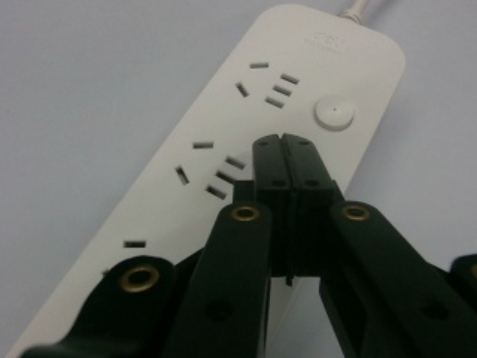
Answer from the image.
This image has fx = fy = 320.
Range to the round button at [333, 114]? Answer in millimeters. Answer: 120 mm.
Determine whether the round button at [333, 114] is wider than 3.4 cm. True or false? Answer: False.
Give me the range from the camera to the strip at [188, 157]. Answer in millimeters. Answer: 118 mm.
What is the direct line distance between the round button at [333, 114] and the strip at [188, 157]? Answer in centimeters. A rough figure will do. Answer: 6 cm.
